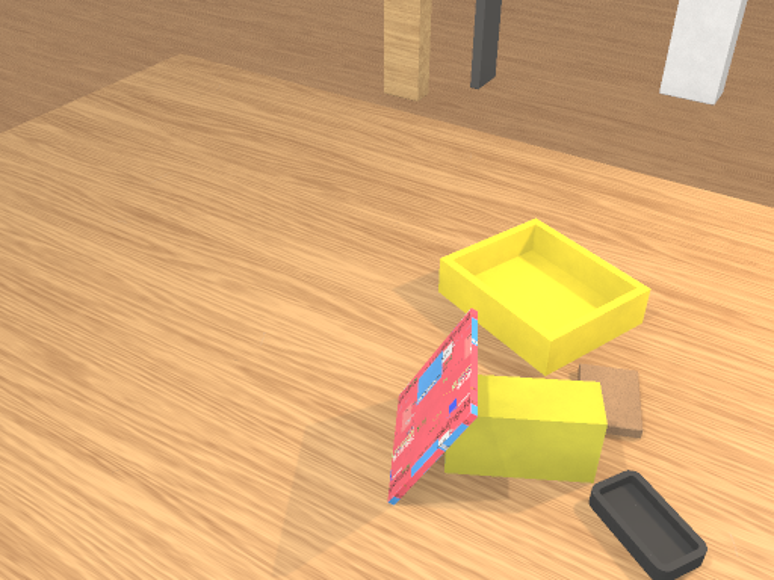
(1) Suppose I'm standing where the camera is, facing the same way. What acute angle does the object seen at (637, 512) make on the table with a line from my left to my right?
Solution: 64 degrees
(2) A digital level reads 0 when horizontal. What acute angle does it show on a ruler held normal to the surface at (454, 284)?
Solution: 0 degrees
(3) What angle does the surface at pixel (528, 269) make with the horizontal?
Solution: 0 degrees
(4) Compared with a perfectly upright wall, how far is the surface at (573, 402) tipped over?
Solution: 90 degrees
